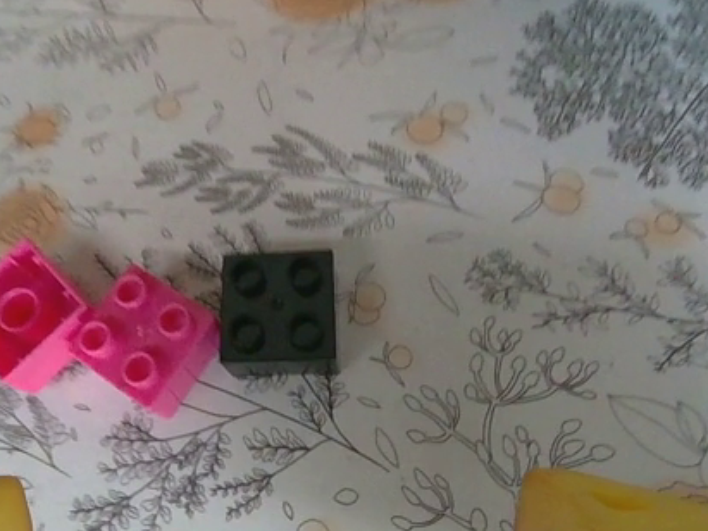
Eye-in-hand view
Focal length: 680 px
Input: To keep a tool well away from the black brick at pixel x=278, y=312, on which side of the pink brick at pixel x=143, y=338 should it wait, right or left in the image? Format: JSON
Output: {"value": "left"}
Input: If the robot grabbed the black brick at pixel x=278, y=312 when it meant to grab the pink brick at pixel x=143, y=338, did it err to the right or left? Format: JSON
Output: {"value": "right"}
